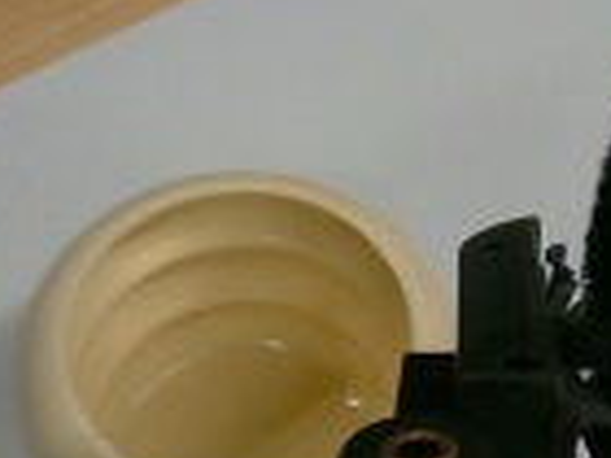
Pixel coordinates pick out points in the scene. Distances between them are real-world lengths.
Input: Kindly provide the distance between pixel (473, 137) and pixel (102, 76). No need to be exact. Tell me briefly.
Output: Pixel (473, 137) and pixel (102, 76) are 14cm apart.
Input: What's the depth to pixel (120, 303)? No need to be exact. Tell me briefly.
Output: The distance from the camera to pixel (120, 303) is 26cm.
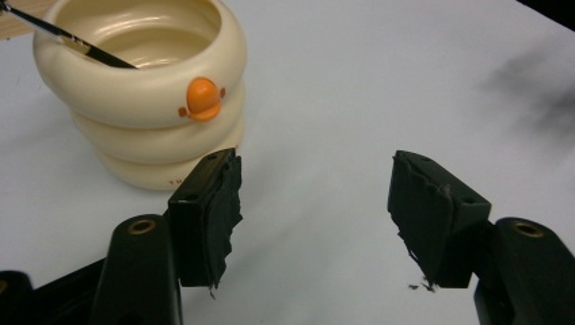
Input: Kindly provide the distance between the small orange knob @ (202, 99) and pixel (472, 171). No need to be exact. Tell me briefly.
Output: The small orange knob @ (202, 99) and pixel (472, 171) are 24cm apart.
Input: What's the depth to the small orange knob @ (202, 99)? No need to be exact. Answer in a sentence.
Output: The distance from the camera to the small orange knob @ (202, 99) is 14cm.
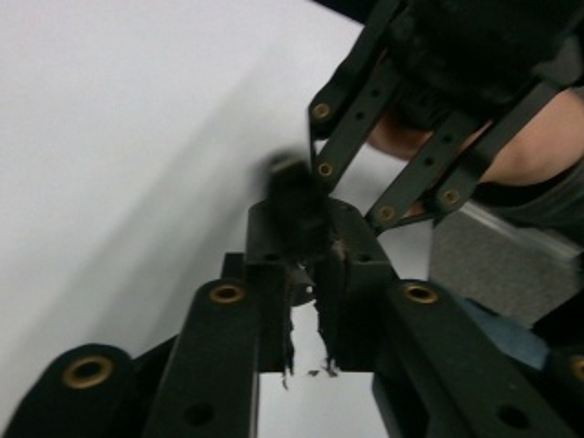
Input: Kindly provide the distance between pixel (20, 356) and pixel (104, 219). No need to be exact. Tell me briefly.
Output: Pixel (20, 356) and pixel (104, 219) are 8cm apart.
Input: What's the depth to pixel (469, 271)? No need to be exact. Tell me briefly.
Output: The distance from the camera to pixel (469, 271) is 119cm.
